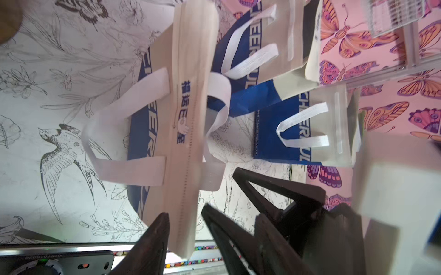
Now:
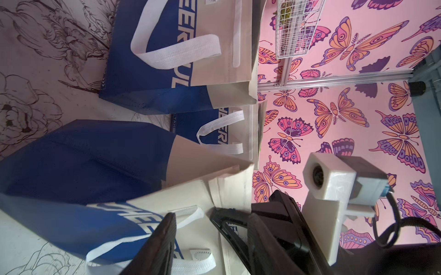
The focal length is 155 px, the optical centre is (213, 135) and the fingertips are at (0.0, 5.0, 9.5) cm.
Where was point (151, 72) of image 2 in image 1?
[233, 82]
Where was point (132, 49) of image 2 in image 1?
[221, 71]
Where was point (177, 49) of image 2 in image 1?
[247, 62]
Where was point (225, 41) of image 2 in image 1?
[281, 44]
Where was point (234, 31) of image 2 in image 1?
[288, 35]
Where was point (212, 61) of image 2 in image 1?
[272, 62]
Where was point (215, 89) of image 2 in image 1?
[280, 81]
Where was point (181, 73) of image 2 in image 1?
[251, 77]
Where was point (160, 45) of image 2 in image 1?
[238, 64]
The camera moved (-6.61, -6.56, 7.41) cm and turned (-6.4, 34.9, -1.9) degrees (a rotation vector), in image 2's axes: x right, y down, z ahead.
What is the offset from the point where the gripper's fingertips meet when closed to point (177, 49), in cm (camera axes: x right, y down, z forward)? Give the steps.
Same point in image 1: (247, 62)
Lens distortion: small
With the camera's turn undone = (247, 62) rotated by (6.4, -34.9, 1.9) degrees = (151, 34)
Shift in x = 151 - 177 = -26 px
Pixels from centre = 151 - 213 = -62 px
Depth = (focal length · move right - pixels from centre · move ahead) / shift = (155 · (-6.61) - (-62) · 7.41) / (-26) = (-1024.55 - (-459.42)) / (-26) = -565.13 / (-26) = 21.7 cm
Right of the camera ≈ -4.9 cm
Down from the camera ≈ -11.4 cm
From the fingertips = (right, down, depth) - fingertips = (-4.9, -11.4, 21.7) - (0.0, 5.0, 9.5) = (-4.9, -16.4, 12.2) cm
Between the fingers? no
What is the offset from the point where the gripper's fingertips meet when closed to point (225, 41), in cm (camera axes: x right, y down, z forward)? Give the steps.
Same point in image 1: (281, 44)
Lens distortion: small
With the camera's turn undone = (281, 44) rotated by (6.4, -34.9, 1.9) degrees = (187, 28)
Shift in x = 187 - 225 = -38 px
Pixels from centre = 187 - 213 = -26 px
Depth = (focal length · move right - pixels from centre · move ahead) / shift = (155 · (-6.61) - (-26) · 7.41) / (-38) = (-1024.55 - (-192.66)) / (-38) = -831.89 / (-38) = 21.9 cm
Right of the camera ≈ 1.7 cm
Down from the camera ≈ -12.5 cm
From the fingertips = (right, down, depth) - fingertips = (1.7, -12.5, 21.9) - (0.0, 5.0, 9.5) = (1.7, -17.5, 12.4) cm
Between the fingers? no
